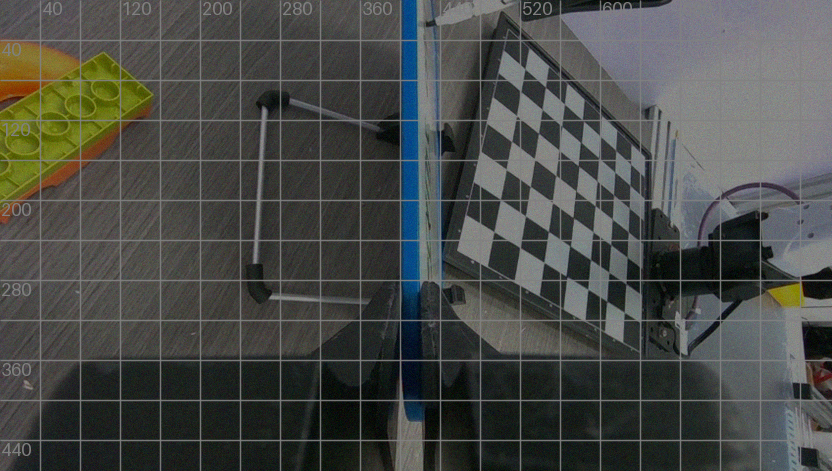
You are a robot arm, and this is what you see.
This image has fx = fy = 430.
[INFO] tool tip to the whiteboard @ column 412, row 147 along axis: 34mm.
